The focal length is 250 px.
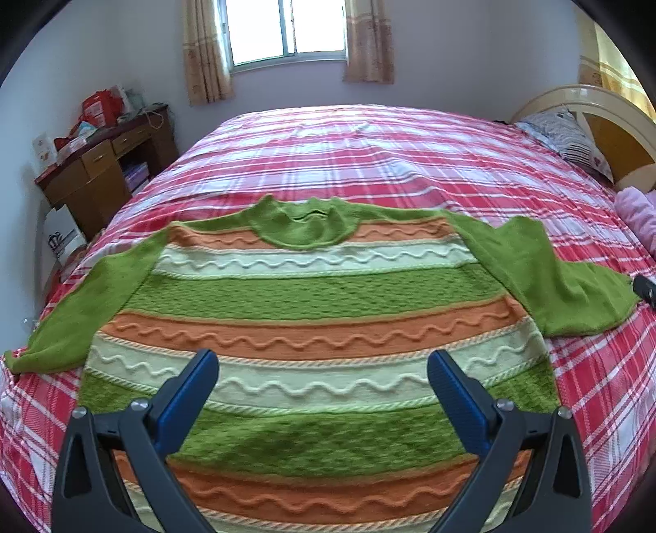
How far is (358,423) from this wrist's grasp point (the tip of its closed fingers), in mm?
57

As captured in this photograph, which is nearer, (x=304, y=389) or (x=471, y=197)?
(x=304, y=389)

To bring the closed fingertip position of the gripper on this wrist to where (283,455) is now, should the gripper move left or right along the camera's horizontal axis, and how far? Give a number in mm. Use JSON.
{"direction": "left", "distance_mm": 22}

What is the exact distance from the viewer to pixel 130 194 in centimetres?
122.9

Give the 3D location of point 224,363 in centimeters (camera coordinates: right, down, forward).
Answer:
(-7.1, 6.3, 17.0)

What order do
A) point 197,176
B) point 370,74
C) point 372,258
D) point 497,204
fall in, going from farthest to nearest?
1. point 370,74
2. point 197,176
3. point 497,204
4. point 372,258

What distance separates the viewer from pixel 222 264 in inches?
9.78

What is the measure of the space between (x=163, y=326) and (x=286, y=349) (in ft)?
0.384

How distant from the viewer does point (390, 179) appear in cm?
36.9

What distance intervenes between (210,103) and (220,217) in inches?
77.17

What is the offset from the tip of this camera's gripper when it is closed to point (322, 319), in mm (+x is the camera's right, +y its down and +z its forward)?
(2, -3, 66)

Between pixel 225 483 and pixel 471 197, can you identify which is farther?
pixel 471 197

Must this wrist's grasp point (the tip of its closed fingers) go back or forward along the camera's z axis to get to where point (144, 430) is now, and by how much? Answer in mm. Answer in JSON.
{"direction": "back", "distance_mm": 80}

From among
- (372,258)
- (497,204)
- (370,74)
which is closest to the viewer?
(372,258)

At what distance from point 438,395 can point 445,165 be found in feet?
1.526

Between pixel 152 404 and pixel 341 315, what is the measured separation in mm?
154

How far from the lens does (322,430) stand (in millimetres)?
130

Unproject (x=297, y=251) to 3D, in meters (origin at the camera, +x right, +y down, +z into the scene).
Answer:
(-0.023, -0.028, 0.257)

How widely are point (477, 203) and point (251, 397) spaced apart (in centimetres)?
38.0

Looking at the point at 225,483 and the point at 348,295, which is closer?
the point at 225,483

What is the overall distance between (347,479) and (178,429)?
101mm

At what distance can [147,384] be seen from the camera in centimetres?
15.2

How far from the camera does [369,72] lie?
4.351 ft

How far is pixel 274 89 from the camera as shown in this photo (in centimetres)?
151.5

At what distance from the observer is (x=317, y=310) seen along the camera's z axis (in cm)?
20.2

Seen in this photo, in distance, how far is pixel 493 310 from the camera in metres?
0.181

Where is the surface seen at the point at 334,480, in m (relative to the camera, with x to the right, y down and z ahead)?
(0.009, 0.116, 0.111)
